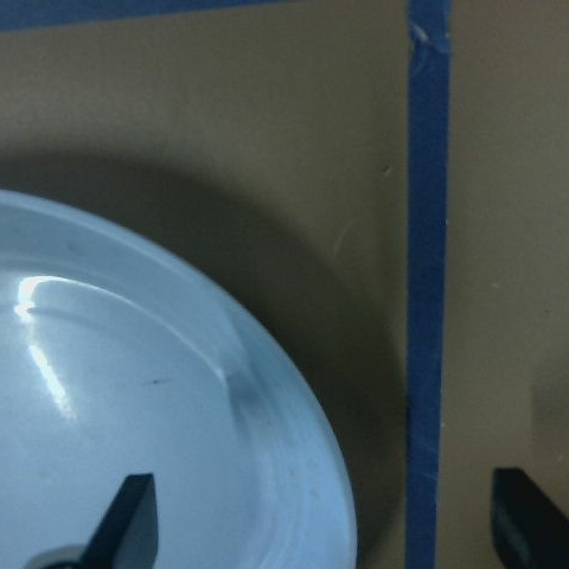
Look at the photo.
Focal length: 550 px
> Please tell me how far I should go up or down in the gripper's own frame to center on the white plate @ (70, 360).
0.035 m up
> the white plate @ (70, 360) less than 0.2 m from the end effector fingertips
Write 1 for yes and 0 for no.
1
